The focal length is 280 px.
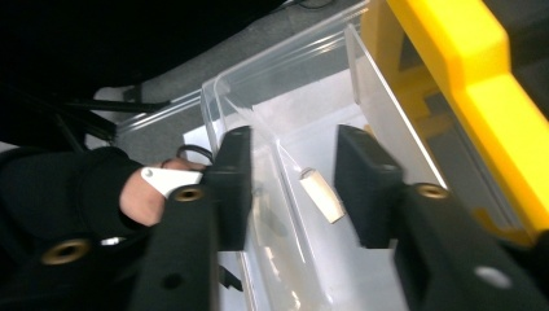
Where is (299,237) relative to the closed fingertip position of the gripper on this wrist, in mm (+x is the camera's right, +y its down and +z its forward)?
(26, 107, 273)

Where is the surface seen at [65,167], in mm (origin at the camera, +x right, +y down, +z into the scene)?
(-251, 15, 336)

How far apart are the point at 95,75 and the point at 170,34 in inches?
16.18

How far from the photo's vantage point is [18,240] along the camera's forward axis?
1.196ft

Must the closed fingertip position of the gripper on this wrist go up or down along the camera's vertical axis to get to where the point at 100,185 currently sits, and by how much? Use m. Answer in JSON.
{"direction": "down", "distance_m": 0.030}

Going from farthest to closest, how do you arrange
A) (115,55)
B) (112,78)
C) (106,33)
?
(112,78), (115,55), (106,33)

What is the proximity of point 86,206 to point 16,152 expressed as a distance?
0.544ft

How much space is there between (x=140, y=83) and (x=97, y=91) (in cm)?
19.9

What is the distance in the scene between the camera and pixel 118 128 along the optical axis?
145.8 centimetres

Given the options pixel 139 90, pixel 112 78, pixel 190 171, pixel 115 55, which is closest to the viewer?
pixel 190 171

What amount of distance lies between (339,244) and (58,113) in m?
1.33

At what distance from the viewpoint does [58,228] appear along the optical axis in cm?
34.8

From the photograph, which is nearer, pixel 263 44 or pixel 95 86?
pixel 263 44

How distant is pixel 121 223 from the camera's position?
32.9 cm

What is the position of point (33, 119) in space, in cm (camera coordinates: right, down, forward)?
(-100.1, -14.7, 116.0)

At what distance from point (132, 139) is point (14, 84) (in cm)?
48.6

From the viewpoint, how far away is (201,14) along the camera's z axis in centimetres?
111.4

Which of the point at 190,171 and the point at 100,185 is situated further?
the point at 100,185

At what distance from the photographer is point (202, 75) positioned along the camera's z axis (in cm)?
129.4

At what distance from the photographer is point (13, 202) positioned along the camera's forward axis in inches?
13.84

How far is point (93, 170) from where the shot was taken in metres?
0.34

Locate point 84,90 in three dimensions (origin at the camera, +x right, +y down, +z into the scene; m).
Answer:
(-0.880, -0.303, 1.300)

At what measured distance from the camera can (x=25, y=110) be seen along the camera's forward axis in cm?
112.8

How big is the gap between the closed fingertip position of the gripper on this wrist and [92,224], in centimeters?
33.1

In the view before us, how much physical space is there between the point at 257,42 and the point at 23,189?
105.3cm

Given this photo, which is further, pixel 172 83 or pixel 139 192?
pixel 172 83

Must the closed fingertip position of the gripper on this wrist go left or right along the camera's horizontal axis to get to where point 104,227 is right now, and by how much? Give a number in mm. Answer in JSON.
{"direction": "left", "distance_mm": 213}
